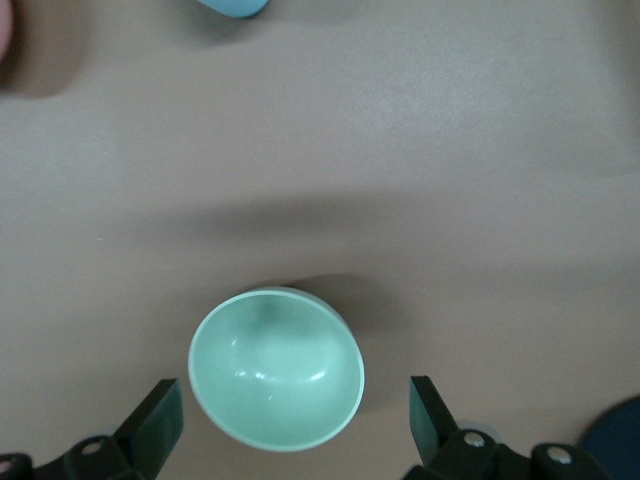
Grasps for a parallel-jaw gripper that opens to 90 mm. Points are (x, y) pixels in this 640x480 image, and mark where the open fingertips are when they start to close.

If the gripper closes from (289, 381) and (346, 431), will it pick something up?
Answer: Yes

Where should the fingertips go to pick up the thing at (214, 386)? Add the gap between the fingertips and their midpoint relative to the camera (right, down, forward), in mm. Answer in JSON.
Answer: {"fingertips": [[284, 381], [353, 428]], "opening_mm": 69, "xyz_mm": [-3, 132, 312]}

